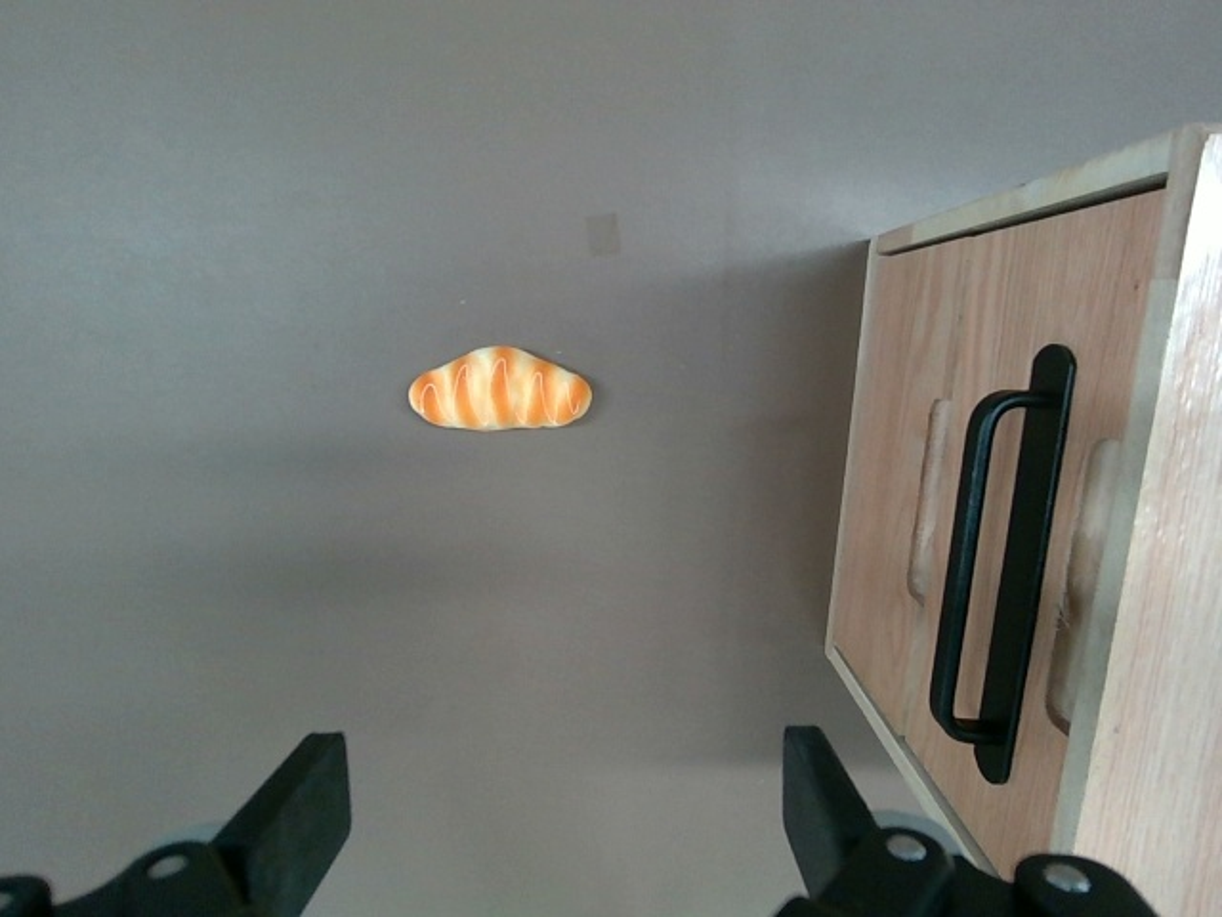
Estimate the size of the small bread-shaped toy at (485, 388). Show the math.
True size ≈ 13.3 cm
Edge pixels: (411, 388), (589, 388)
Size in the image = 589 - 411 = 178 px
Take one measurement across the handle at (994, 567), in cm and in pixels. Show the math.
True size ≈ 16.5 cm
Edge pixels: (967, 741), (1023, 392)
Size in the image = √((1023 - 967)² + (741 - 392)²) = 353 px
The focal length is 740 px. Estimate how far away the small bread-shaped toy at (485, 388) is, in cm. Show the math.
Distance = focal length × true size / size in the image = 740 × 13.3 / 178 = 55.3 cm
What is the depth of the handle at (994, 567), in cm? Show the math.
Distance = focal length × true size / size in the image = 740 × 16.5 / 353 = 34.6 cm
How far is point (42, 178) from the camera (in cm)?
54.9
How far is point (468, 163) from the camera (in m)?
0.55
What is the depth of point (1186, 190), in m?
0.24
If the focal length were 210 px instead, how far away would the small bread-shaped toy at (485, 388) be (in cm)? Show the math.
Distance = focal length × true size / size in the image = 210 × 13.3 / 178 = 15.7 cm
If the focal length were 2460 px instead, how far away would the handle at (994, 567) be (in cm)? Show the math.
Distance = focal length × true size / size in the image = 2460 × 16.5 / 353 = 115.0 cm
